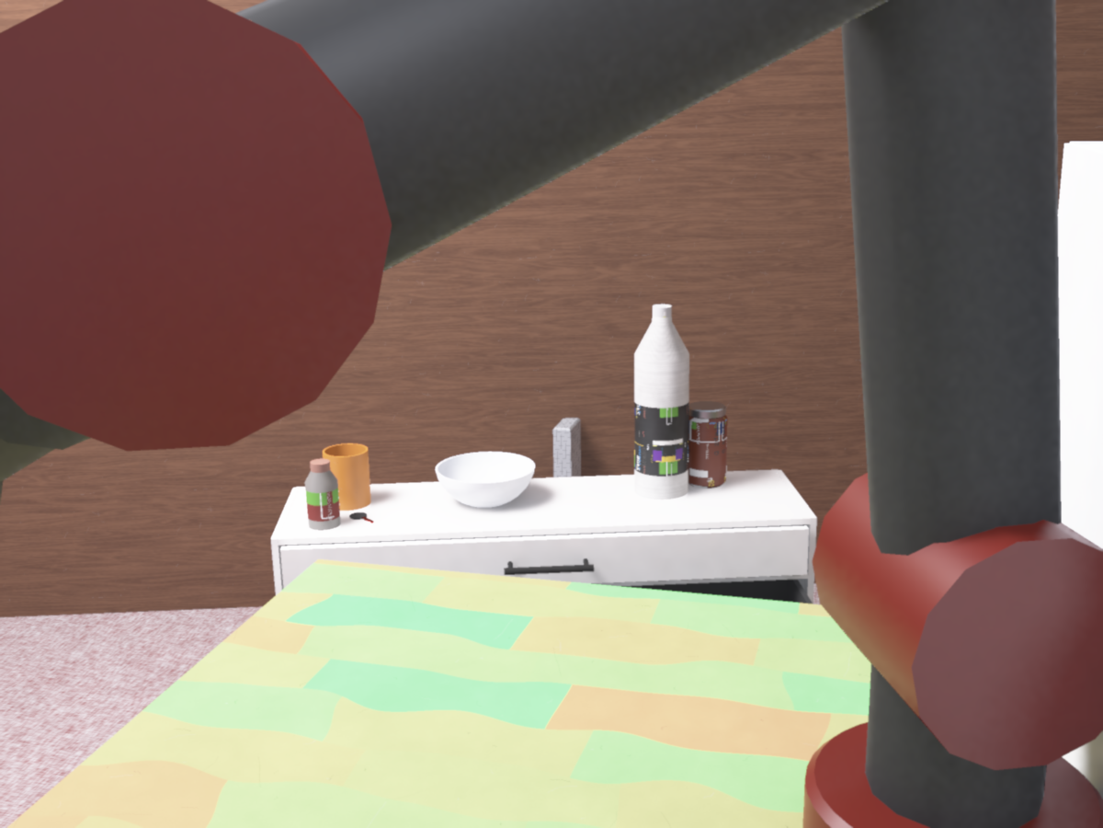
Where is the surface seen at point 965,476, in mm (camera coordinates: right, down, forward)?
(157, 24, 473)

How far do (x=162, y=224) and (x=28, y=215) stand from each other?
0.088 ft

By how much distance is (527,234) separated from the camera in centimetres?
257.2

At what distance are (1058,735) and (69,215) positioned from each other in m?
0.41

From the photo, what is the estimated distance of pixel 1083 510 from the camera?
1.929ft

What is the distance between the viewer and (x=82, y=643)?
260.3cm

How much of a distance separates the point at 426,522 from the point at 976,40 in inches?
62.39

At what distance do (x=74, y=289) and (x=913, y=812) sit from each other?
41.2cm

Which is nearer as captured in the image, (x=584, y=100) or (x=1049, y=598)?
(x=584, y=100)

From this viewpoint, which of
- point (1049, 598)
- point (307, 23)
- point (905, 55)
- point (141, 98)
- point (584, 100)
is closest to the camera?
point (141, 98)

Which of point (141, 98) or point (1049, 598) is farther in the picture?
point (1049, 598)

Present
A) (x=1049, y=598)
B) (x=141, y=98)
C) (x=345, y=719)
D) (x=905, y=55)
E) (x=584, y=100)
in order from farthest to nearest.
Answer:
(x=345, y=719) → (x=1049, y=598) → (x=905, y=55) → (x=584, y=100) → (x=141, y=98)

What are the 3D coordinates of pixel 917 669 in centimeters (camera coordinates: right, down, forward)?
(13.8, 9.6, 47.0)

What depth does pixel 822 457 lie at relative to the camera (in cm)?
274.3

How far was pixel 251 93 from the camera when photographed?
0.847ft

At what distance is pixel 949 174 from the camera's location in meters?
0.44

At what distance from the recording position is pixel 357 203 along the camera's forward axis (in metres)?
0.27

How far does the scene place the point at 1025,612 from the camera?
1.544 feet

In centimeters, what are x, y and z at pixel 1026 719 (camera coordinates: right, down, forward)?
(18.5, 11.9, 48.4)

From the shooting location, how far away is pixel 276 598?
843 mm

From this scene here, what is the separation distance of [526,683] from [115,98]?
1.711 feet

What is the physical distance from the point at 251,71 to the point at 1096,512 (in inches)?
17.86
